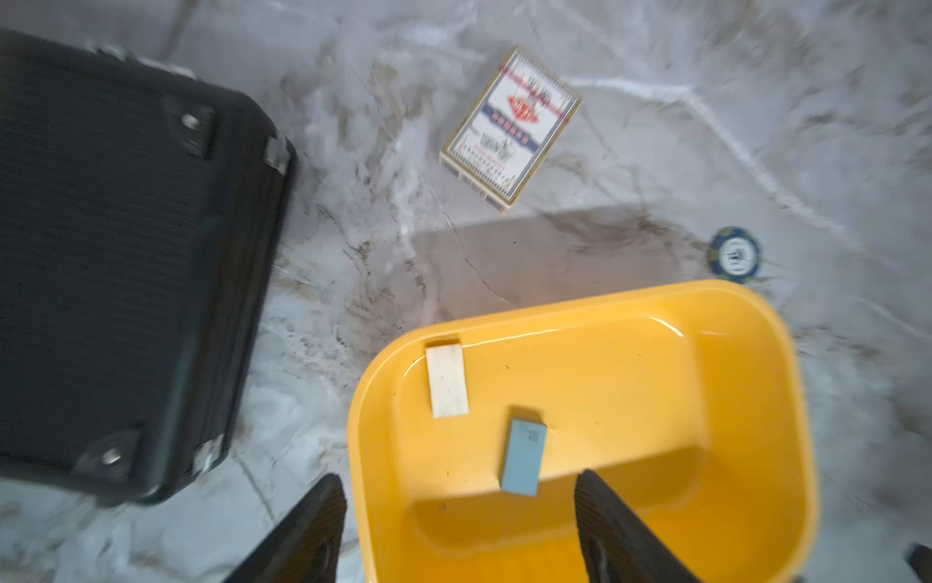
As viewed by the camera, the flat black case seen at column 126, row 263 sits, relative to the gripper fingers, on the left.
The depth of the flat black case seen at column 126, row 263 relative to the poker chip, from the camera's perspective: closer.
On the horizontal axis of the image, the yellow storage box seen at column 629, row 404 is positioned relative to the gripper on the right.
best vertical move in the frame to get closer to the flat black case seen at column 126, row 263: up
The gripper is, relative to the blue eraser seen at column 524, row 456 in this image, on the left.
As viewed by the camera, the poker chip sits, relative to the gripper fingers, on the right.
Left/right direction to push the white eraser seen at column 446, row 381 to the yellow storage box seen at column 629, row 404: right.
